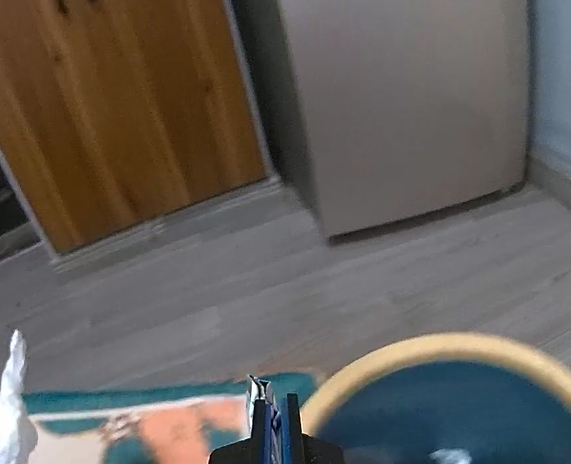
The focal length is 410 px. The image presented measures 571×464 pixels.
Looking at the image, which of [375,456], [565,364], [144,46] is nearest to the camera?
[375,456]

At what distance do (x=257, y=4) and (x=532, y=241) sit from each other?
2.496 ft

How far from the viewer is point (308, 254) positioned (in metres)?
0.90

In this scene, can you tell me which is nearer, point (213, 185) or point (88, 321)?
point (88, 321)

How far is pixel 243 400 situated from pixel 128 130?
744 millimetres

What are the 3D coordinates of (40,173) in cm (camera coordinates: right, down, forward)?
(-57.8, -16.5, 85.4)

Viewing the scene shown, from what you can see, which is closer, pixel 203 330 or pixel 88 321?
pixel 203 330

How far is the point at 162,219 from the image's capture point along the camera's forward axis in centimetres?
102.1

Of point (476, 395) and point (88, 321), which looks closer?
point (476, 395)

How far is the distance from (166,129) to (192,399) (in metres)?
0.71

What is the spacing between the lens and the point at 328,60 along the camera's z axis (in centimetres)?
68.7

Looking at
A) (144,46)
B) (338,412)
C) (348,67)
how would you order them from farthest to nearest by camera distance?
(144,46) → (348,67) → (338,412)

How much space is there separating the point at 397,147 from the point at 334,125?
144 mm

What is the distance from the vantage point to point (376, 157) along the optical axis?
2.642 ft

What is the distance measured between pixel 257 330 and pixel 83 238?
55.5cm

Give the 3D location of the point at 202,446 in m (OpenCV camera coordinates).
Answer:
(-0.068, 0.172, 0.296)

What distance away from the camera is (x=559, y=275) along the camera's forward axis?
0.70 meters

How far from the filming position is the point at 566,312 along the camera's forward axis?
24.37 inches

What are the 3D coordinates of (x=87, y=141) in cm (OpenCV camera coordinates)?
(-44.9, -22.5, 85.9)

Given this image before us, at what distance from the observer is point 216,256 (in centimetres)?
96.0

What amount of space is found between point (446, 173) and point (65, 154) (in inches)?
34.05

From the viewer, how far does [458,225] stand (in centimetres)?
89.0

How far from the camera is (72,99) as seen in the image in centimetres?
79.9
